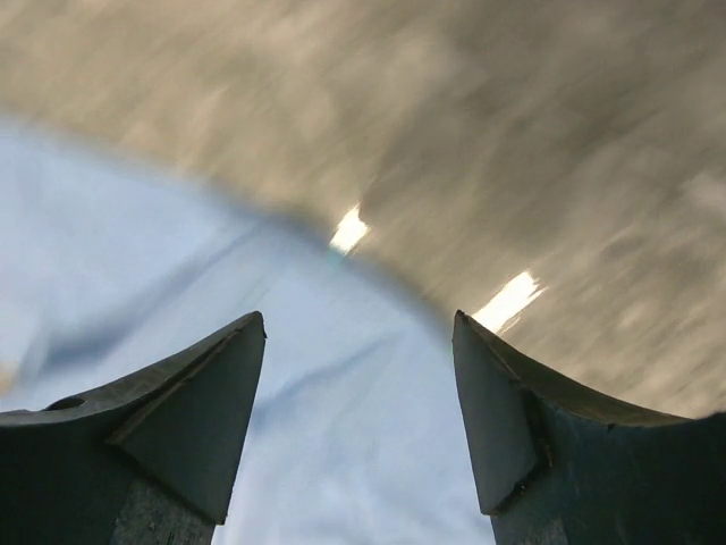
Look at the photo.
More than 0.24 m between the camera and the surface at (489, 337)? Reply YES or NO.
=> NO
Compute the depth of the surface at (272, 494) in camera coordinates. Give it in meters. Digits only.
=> 0.282
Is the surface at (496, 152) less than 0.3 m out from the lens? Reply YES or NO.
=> YES
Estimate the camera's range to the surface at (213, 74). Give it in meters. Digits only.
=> 0.175
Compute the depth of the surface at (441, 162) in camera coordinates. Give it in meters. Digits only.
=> 0.167
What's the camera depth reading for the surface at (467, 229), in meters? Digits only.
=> 0.175
